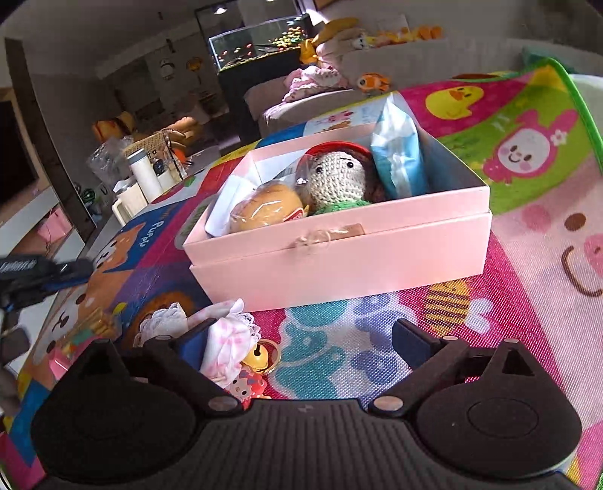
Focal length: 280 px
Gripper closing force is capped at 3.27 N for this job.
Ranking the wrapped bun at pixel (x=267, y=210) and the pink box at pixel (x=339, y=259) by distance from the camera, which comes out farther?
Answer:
the wrapped bun
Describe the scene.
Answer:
A pale pink open box holding a bun, a crocheted doll and a blue packet sits on a colorful cartoon-patterned cloth. Black gripper fingers frame the bottom of the view, with a small bell and a charm lying near them. Behind is a room with a sofa, plush toys and a fish tank.
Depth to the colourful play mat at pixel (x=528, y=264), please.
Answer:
6.1in
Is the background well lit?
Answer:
No, much of the room in the background is dim, while the colorful surface in front is brighter.
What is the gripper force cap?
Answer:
The gripper closing force is capped at 3.27 N.
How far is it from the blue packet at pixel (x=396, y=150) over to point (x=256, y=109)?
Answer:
82.8in
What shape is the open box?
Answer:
Rectangular
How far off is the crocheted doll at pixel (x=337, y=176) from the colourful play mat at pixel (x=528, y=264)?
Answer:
6.4in
